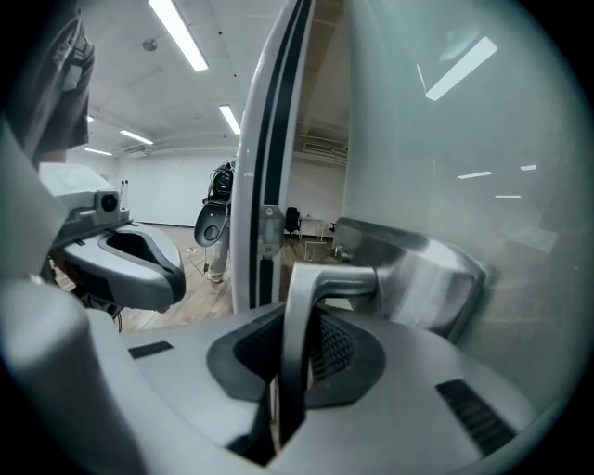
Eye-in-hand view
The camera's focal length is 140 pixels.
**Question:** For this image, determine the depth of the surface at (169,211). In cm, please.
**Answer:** I'd estimate 421.3 cm.

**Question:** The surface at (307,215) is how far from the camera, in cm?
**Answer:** Depth: 506.2 cm.

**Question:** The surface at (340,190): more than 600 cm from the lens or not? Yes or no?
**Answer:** No

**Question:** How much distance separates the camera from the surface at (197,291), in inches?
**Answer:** I'd estimate 60.4 in.

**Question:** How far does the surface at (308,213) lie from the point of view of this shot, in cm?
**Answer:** Roughly 505.2 cm.

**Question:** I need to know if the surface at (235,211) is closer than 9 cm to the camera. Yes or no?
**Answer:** No

